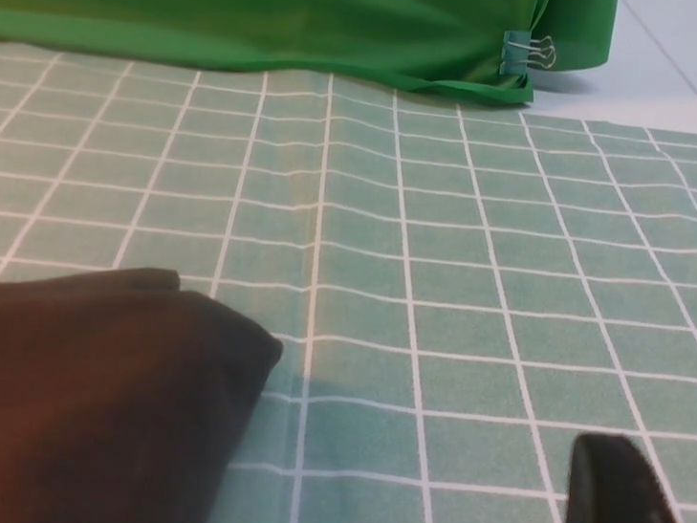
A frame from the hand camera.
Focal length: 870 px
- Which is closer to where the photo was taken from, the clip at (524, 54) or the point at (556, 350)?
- the point at (556, 350)
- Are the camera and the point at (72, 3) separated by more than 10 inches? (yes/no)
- yes
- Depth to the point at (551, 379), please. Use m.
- roughly 0.387 meters
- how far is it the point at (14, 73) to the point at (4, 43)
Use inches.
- roughly 2.0 inches
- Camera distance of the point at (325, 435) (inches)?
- roughly 13.5 inches
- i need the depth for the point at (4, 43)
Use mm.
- roughly 631 millimeters
